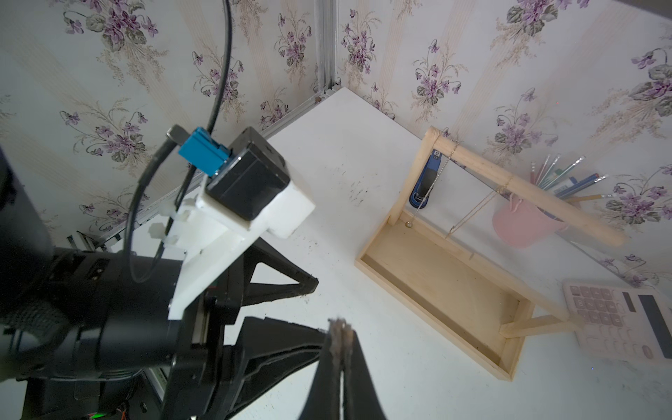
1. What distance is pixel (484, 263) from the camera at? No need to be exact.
13 in
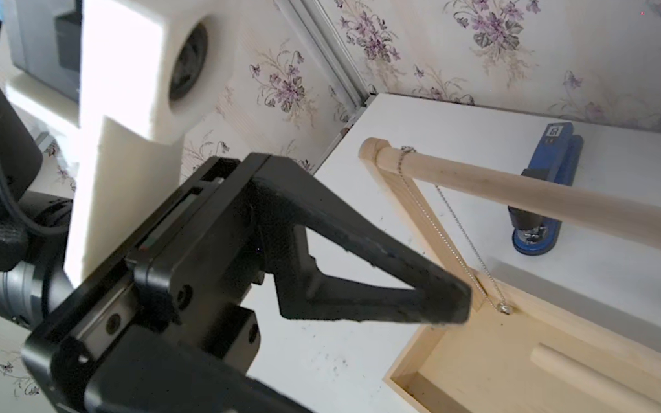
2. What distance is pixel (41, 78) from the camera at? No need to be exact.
4 in
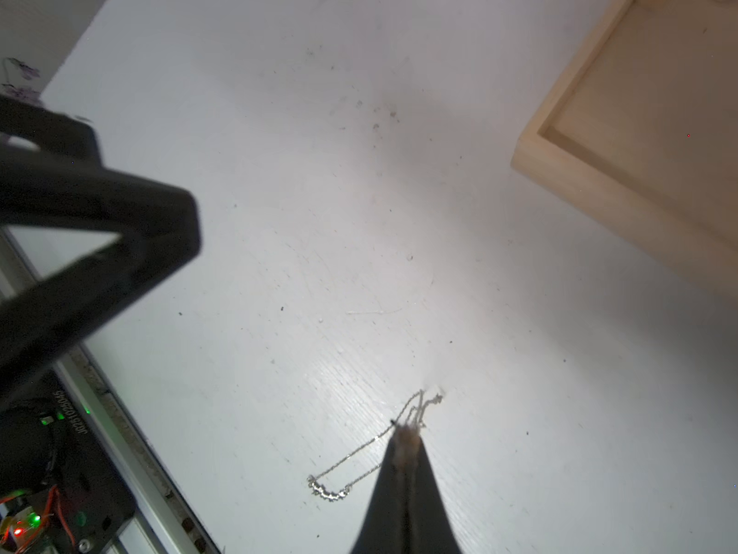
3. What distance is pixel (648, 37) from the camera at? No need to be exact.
7 in
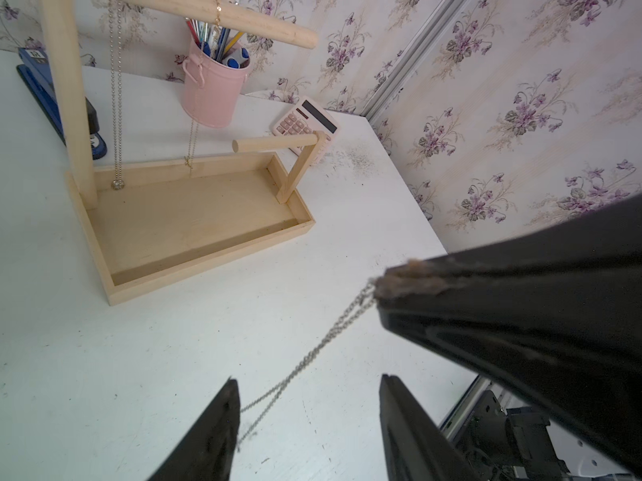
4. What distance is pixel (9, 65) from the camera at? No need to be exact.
14 in
